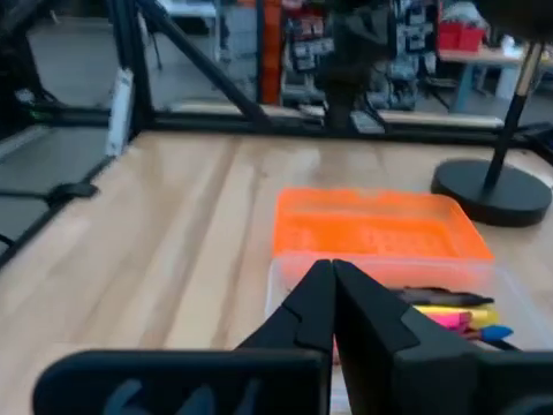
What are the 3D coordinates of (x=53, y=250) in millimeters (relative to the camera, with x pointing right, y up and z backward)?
(-224, -44, -389)

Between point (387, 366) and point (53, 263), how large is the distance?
1.283 feet

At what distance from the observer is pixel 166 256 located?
0.385 metres

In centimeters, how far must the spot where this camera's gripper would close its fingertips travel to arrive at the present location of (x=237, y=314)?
23.0

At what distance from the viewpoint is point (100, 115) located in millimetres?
680

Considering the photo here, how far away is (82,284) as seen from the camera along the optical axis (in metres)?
0.350

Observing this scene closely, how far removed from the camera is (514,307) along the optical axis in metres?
0.301

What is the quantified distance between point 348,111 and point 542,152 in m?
0.333

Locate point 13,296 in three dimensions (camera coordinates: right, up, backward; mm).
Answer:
(-228, -78, -336)

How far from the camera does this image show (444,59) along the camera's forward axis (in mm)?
1926

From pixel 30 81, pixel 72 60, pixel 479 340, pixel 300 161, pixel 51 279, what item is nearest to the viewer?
pixel 479 340

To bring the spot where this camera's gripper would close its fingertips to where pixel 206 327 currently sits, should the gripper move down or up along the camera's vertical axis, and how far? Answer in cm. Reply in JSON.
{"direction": "down", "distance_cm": 7.9}

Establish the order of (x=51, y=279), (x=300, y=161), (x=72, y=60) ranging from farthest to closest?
(x=72, y=60), (x=300, y=161), (x=51, y=279)

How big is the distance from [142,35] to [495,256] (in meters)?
0.592

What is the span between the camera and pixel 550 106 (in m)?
2.964

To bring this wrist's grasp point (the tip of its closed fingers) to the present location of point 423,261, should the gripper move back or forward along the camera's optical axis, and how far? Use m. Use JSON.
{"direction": "forward", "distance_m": 0.219}

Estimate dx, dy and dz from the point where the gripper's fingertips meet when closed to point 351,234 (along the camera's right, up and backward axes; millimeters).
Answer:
(68, -11, -305)

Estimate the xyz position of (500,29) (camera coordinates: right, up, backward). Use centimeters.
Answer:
(23.5, 18.6, -38.0)

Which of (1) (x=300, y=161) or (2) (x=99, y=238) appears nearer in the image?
(2) (x=99, y=238)

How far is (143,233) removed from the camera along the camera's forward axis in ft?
1.367

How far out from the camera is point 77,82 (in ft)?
9.945

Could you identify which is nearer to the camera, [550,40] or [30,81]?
[550,40]

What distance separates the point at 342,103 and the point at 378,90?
150.5cm

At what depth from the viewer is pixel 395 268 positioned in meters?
0.325

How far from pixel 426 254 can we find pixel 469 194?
0.122 meters

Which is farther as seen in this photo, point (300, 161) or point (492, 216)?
point (300, 161)

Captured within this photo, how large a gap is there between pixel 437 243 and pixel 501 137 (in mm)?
170
